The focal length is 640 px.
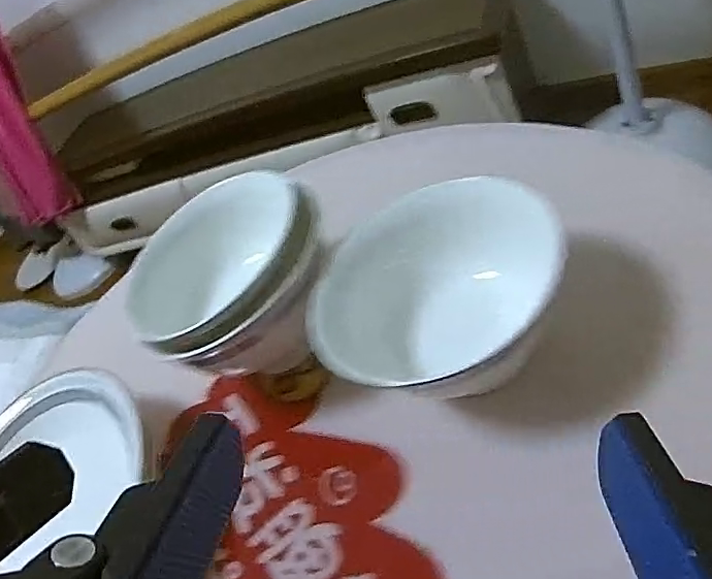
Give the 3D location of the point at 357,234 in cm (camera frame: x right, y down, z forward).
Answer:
(0.1, -2.6, 30.6)

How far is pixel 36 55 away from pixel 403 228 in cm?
192.1

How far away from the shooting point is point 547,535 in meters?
0.227

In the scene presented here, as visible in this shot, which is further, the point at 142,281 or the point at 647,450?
the point at 142,281

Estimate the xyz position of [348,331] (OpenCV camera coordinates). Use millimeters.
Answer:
(-4, 19, 284)

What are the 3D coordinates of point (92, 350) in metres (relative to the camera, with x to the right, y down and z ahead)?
(-0.204, 0.048, 0.460)

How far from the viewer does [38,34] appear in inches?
66.16

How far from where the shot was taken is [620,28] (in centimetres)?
104.8

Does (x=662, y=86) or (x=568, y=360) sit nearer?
(x=568, y=360)

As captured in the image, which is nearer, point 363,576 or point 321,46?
point 363,576

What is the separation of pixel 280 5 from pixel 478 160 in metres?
0.930

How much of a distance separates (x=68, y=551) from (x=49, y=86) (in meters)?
2.131

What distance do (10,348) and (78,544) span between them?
1.039 m

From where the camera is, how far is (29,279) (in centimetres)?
226.6

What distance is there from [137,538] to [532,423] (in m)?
0.208

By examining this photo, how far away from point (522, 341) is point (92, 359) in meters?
0.348

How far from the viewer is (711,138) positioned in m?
1.151

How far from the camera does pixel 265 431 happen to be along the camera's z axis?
1.084ft

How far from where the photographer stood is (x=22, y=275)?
2.334m

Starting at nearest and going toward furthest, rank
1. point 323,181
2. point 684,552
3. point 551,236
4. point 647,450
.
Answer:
point 684,552 < point 647,450 < point 551,236 < point 323,181

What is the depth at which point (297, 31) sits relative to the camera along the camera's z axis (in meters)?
1.538

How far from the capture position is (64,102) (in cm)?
148.1

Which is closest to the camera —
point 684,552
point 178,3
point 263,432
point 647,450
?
point 684,552
